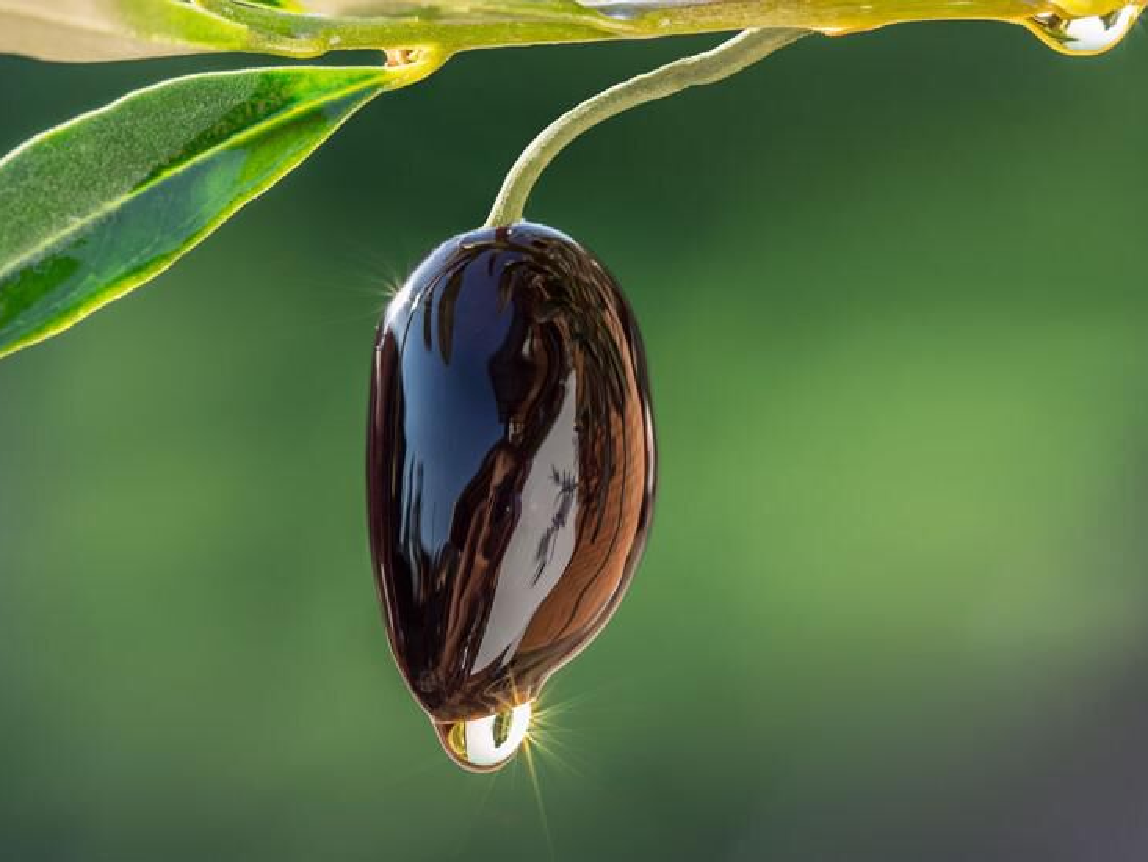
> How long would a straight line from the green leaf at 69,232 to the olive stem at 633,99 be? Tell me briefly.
Straight-line distance, the green leaf at 69,232 to the olive stem at 633,99: 1.1 inches.
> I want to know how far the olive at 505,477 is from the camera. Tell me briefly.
The distance between the lens and the olive at 505,477 is 5.4 inches.
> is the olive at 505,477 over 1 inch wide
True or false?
false
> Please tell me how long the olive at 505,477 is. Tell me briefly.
A ruler laid along the olive at 505,477 would read about 1.1 inches.
